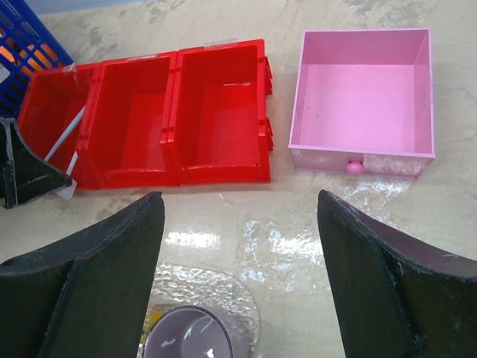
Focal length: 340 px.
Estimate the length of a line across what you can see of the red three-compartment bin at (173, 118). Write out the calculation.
Actual size: about 17.8 cm
Opposite edges: (143, 56), (148, 184)
Size in the image = sqrt((148 - 143)^2 + (184 - 56)^2) = 128 px
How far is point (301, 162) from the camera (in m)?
0.415
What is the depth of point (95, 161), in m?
0.443
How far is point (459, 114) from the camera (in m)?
0.420
